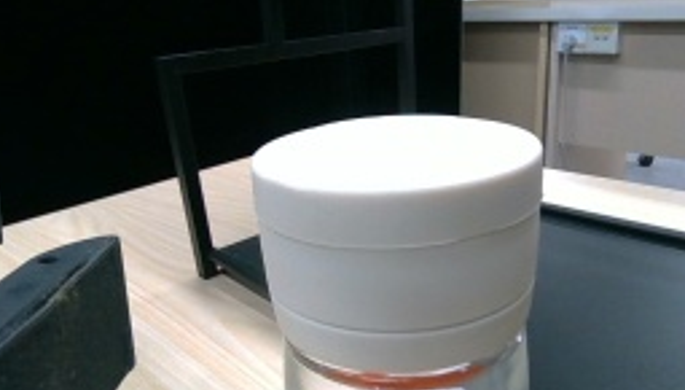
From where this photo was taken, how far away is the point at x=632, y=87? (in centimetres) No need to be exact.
Maybe 155 centimetres.
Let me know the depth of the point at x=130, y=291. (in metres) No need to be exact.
Roughly 0.37 metres from the viewpoint.
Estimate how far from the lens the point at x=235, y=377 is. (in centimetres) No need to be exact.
About 28 centimetres from the camera.
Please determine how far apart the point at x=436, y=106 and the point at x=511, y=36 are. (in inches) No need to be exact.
21 inches or so.
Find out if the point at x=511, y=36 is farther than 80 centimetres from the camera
yes
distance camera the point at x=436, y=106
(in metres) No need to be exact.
Roughly 1.35 metres from the viewpoint.
